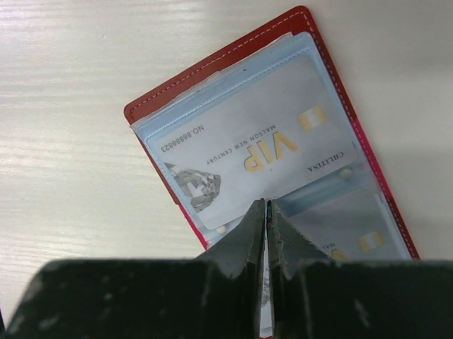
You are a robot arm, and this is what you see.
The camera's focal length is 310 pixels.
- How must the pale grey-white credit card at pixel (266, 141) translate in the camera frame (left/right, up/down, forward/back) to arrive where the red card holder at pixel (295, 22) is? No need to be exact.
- Right 0.01m; up 0.05m; back 0.01m.
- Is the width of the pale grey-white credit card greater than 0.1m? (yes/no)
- No.
